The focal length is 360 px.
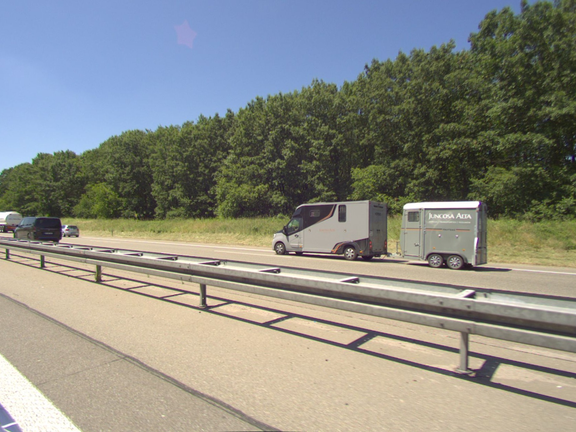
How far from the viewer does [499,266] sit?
1443 centimetres

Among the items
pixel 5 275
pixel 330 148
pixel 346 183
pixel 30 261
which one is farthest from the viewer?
pixel 346 183

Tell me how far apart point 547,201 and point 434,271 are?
2058 cm

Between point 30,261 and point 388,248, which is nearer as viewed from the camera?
point 30,261

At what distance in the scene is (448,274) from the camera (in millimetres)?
12618

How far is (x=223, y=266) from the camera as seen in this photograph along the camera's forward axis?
13088 millimetres

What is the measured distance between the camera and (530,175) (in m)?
29.5

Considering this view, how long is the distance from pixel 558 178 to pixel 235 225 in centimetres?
2772

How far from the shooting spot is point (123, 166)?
72538 millimetres

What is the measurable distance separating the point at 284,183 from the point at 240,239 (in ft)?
44.9

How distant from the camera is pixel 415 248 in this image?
16563 mm

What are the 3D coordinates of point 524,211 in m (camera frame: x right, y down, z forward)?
(8.35, -0.14, 13.31)

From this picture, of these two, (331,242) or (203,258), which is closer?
(203,258)

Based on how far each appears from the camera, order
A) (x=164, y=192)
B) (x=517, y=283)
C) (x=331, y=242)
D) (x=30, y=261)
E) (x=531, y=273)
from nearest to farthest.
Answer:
(x=517, y=283)
(x=30, y=261)
(x=531, y=273)
(x=331, y=242)
(x=164, y=192)

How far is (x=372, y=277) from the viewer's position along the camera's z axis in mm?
11015

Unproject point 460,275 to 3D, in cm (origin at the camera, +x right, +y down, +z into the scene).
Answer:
(565, 192, 1222)

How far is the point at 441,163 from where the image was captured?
37.0 m

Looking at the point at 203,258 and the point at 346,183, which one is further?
the point at 346,183

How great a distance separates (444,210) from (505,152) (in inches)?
996

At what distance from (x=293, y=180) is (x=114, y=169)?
162 feet

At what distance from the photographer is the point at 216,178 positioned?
55971 millimetres

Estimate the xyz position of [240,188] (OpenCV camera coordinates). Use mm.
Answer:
(-6655, -3738, 49312)

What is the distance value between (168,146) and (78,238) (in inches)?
1751
